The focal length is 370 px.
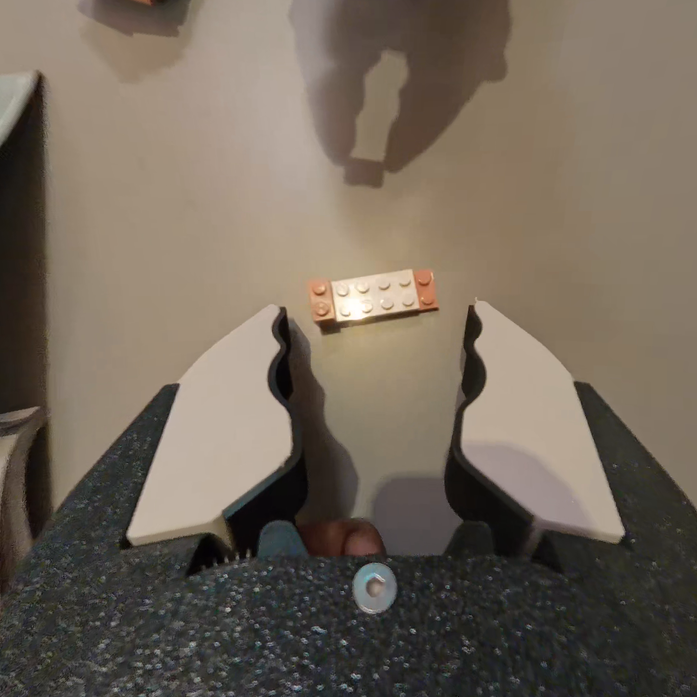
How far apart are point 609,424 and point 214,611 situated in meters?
0.078

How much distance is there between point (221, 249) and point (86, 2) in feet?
0.478

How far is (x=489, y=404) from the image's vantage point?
0.269ft

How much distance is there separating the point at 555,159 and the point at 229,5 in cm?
16.8

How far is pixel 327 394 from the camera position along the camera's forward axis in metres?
0.147

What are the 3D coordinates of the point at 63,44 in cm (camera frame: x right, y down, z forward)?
(-13.2, -14.3, 18.1)

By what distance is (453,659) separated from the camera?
0.044 meters

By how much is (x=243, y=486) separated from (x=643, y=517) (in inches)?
2.68

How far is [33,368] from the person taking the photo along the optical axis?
0.527 feet

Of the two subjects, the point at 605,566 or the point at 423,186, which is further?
the point at 423,186

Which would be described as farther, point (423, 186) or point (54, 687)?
point (423, 186)

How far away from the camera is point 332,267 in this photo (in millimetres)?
153

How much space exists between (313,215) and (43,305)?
116mm

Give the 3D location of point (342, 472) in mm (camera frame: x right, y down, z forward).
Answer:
(-1, 46, 142)

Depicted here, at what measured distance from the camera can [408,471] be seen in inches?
5.49

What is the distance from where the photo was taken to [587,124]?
0.149 m

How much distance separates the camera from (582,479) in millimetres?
66

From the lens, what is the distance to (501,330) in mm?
105

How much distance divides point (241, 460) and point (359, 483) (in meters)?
0.077

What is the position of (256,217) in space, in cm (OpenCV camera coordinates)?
(-3.8, -5.6, 16.0)
